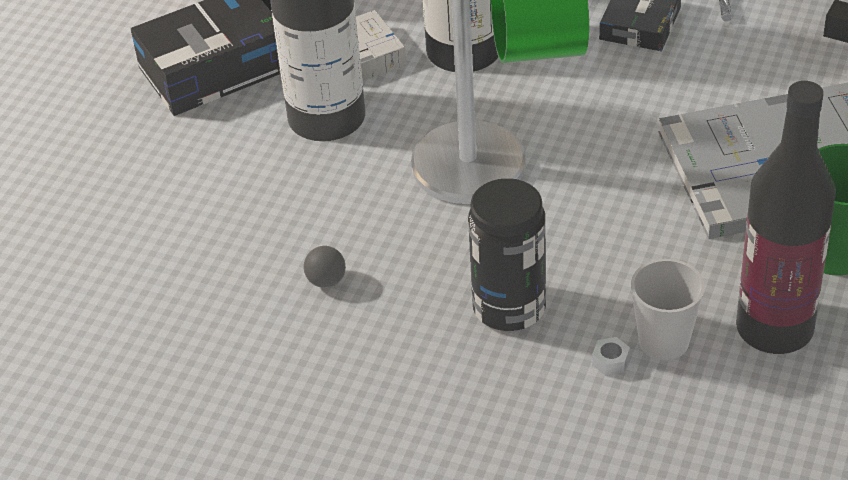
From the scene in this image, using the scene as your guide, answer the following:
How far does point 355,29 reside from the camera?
1899mm

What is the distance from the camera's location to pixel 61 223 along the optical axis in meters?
1.898

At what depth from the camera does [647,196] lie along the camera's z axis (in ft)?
6.165

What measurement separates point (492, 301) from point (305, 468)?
0.244m

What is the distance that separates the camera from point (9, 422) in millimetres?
1710

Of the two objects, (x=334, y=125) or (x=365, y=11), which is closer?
(x=334, y=125)

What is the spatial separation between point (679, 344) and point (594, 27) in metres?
0.515

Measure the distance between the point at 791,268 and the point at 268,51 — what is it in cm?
68.6

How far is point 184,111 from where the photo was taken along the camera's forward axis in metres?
2.011

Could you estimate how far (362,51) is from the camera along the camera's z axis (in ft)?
6.656

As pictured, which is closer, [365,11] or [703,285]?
[703,285]

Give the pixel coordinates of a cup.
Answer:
(666,306)

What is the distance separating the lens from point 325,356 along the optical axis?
1747 mm

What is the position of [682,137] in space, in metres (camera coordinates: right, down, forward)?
(0.277, -0.110, 1.911)

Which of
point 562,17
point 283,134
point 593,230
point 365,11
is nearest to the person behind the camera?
point 562,17

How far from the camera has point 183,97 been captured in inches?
78.66

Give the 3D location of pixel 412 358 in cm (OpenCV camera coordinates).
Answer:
(-1.1, 11.6, 173.9)

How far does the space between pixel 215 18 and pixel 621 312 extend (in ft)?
1.980

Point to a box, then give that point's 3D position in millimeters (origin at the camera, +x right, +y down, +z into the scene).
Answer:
(207, 51), at (-242, -211, 1991)
